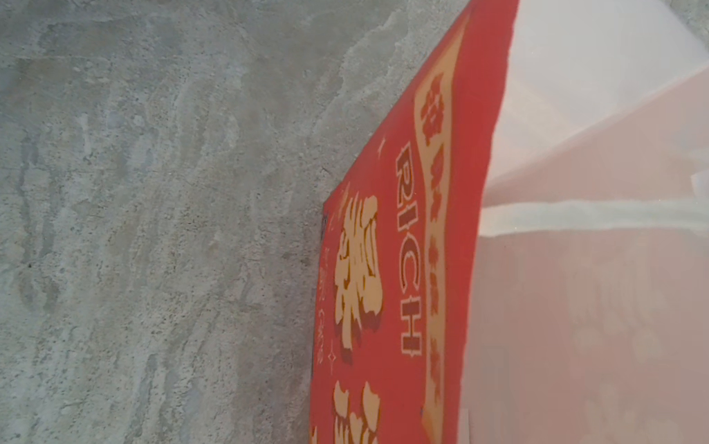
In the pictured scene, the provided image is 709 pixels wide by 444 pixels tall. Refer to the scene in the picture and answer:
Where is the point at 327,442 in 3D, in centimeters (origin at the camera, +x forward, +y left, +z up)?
(22.4, 1.0, -9.5)

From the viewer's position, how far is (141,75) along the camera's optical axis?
34.7cm

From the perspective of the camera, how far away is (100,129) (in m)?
0.336

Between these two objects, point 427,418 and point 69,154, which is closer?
point 427,418

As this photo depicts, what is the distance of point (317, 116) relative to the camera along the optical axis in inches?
14.39

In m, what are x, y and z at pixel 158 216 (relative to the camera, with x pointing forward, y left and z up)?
(0.332, 0.122, 0.004)

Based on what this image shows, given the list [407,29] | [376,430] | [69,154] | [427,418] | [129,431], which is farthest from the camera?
[407,29]

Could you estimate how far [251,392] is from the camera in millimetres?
322

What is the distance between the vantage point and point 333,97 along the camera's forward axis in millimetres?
370

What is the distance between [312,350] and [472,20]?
0.269m

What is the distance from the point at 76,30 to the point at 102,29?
14mm

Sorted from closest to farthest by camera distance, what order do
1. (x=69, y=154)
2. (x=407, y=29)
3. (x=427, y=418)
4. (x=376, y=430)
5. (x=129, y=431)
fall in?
(x=427, y=418)
(x=376, y=430)
(x=129, y=431)
(x=69, y=154)
(x=407, y=29)

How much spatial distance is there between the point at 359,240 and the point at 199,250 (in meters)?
0.188

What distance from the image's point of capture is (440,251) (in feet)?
0.304

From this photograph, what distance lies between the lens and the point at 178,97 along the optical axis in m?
0.349

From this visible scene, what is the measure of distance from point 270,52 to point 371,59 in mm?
78

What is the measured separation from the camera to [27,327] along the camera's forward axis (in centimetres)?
30.9

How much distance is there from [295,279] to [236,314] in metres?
0.042

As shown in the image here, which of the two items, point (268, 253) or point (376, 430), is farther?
point (268, 253)

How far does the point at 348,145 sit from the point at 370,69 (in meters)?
0.064

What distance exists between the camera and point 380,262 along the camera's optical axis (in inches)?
5.55

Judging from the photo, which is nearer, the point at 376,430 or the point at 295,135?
the point at 376,430

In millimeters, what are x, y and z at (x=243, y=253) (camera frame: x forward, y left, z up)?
(337, 71, -20)
